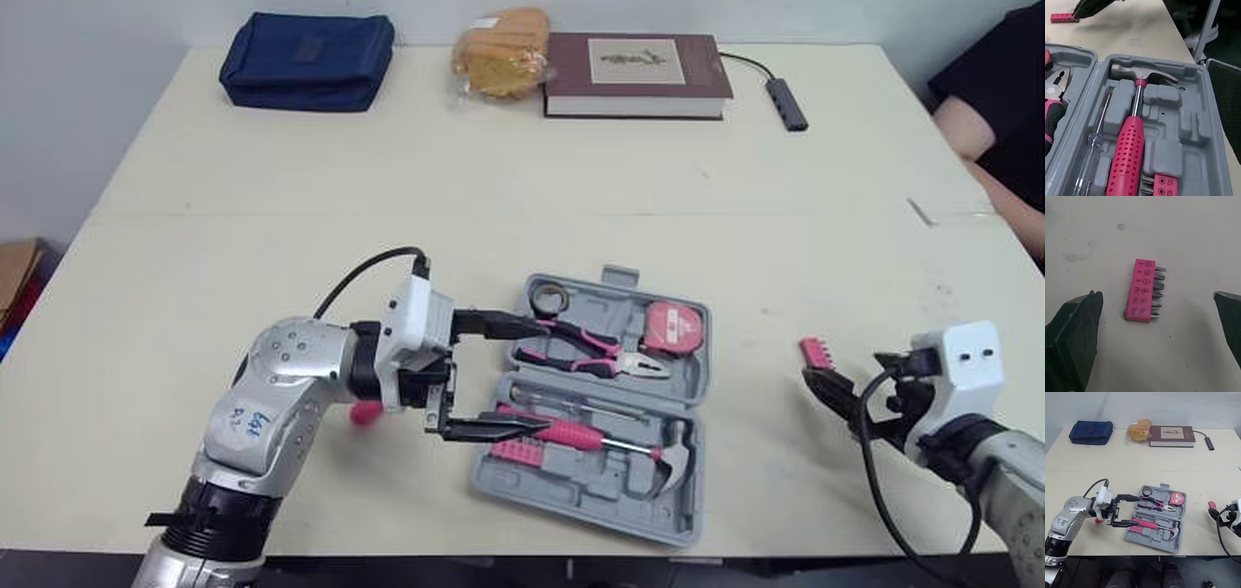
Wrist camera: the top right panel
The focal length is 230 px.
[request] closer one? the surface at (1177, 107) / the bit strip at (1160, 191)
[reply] The bit strip at (1160, 191), by the look of it.
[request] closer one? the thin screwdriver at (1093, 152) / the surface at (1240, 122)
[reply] The surface at (1240, 122), by the look of it.
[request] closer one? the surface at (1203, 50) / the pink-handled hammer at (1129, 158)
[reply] The pink-handled hammer at (1129, 158), by the look of it.
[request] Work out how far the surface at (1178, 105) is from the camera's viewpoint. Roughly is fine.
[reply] Somewhere near 23 centimeters.
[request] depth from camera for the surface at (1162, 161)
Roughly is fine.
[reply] 17 centimeters.
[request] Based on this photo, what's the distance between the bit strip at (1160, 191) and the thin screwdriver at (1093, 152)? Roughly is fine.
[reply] It comes to 6 centimeters.
